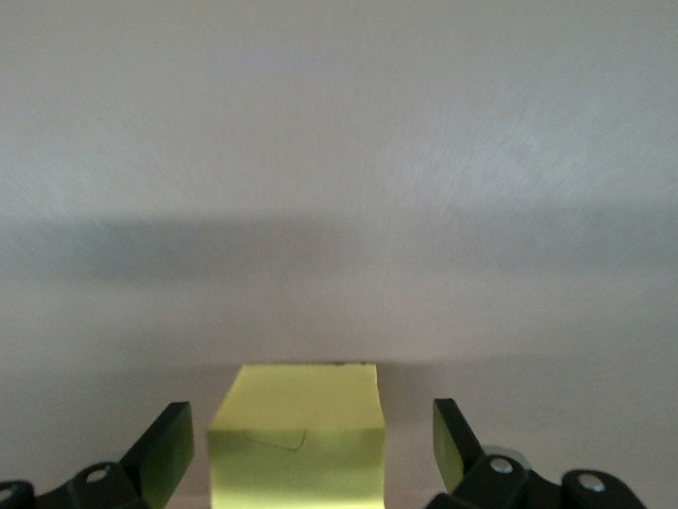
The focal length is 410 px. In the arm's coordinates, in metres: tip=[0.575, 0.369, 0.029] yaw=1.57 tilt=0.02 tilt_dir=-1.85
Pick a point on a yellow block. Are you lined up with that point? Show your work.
Yellow block: at (295, 435)
Where the gripper would land: (314, 405)
Error right in the picture: about -0.004 m
Error up in the picture: about 0.003 m
Picture right, in the arm's axes = (cos(yaw), sin(yaw)) = (cos(1.57), sin(1.57)) = (0.001, 1.000)
Picture up, in the arm's axes = (-sin(yaw), cos(yaw)) = (-1.000, 0.001)
Move = error right * picture right + error up * picture up = -0.004 * (0.001, 1.000) + 0.003 * (-1.000, 0.001) = (-0.003, -0.004) m
New position = tip + move = (0.575, 0.369) + (-0.003, -0.004) = (0.572, 0.365) m
Distance to move = sqrt((-0.003)^2 + (-0.004)^2) = 0.005 m
Lined up (within 0.02 m)? 0.005 < 0.02, so yes
